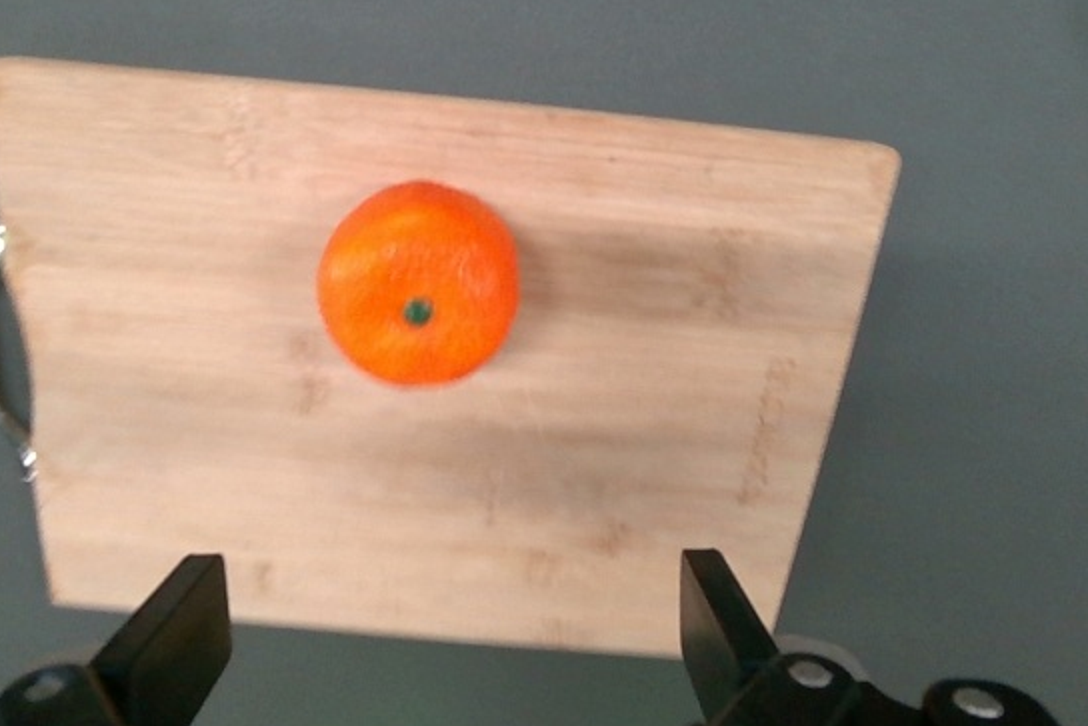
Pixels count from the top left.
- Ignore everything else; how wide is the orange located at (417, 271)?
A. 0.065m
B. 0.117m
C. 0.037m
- A
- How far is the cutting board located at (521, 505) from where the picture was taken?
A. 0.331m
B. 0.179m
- A
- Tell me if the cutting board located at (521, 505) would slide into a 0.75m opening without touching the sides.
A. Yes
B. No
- A
